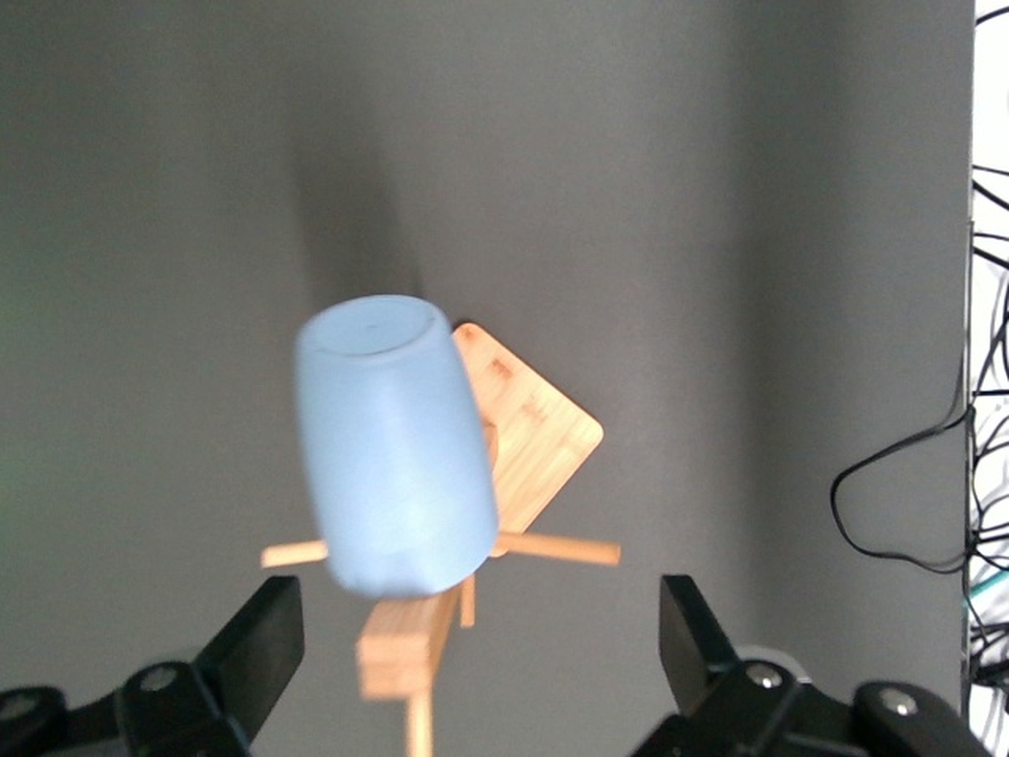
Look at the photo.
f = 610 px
[INFO] the light-blue cup at (394,450) actual length: 0.115 metres
[INFO] the light-blue cup at (394,450) - width: 0.070 metres
